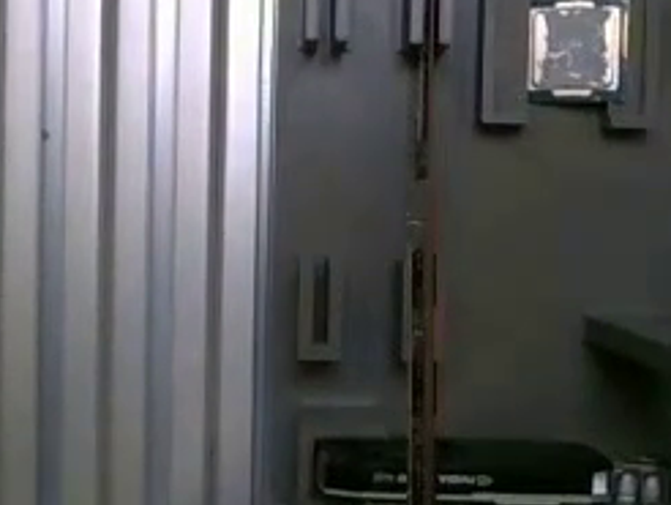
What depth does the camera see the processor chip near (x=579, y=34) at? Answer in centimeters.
38.4

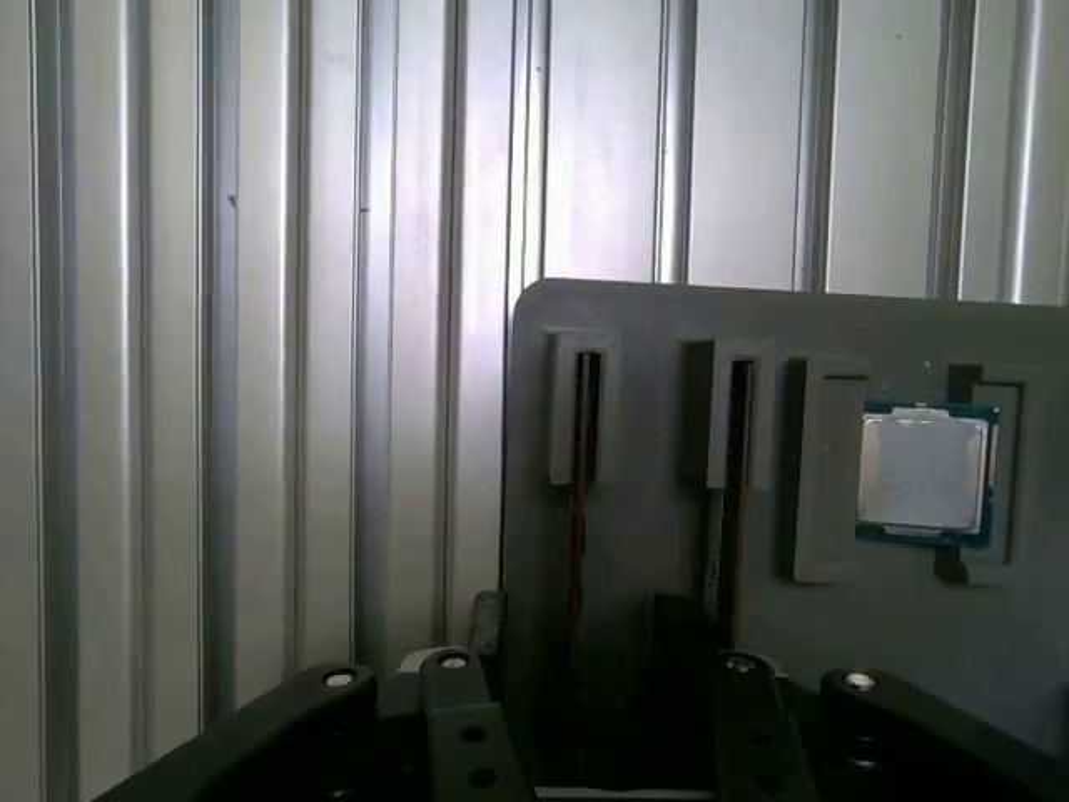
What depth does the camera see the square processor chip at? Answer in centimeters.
16.9

